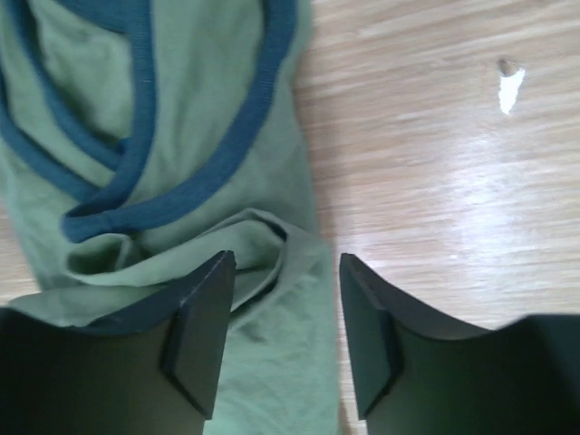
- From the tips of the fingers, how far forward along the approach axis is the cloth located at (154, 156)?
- 73 mm
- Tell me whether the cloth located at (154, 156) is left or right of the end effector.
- left
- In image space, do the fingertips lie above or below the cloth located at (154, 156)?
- below
